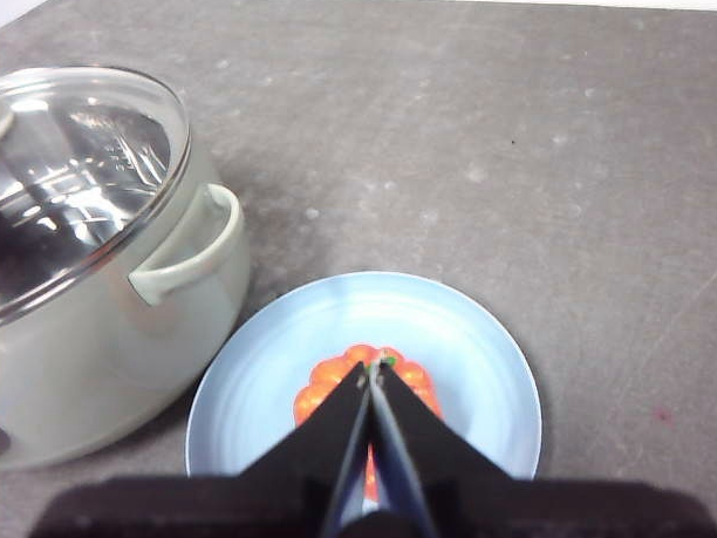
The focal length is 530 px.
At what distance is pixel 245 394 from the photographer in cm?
34.0

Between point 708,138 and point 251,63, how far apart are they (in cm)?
49.1

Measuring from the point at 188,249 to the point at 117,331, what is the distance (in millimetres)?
54

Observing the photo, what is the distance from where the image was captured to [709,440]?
288 mm

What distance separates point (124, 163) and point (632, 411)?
37.7 centimetres

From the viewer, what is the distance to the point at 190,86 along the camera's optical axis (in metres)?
0.63

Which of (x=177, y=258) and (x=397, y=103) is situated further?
(x=397, y=103)

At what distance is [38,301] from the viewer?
0.24 metres

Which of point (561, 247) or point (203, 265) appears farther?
point (561, 247)

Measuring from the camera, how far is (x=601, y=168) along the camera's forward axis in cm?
44.2

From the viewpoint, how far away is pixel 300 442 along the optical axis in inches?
3.45

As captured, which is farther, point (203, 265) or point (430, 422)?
point (203, 265)

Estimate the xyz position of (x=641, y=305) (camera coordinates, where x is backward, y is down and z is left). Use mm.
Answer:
(-350, 24, -189)

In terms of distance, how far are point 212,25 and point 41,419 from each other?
2.034 feet

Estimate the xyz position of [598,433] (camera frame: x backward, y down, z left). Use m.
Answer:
(-0.300, 0.094, -0.137)

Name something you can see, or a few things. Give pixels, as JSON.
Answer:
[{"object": "pumpkin", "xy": [325, 389]}]

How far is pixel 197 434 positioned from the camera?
30.9 cm

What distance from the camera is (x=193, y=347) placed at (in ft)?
1.04
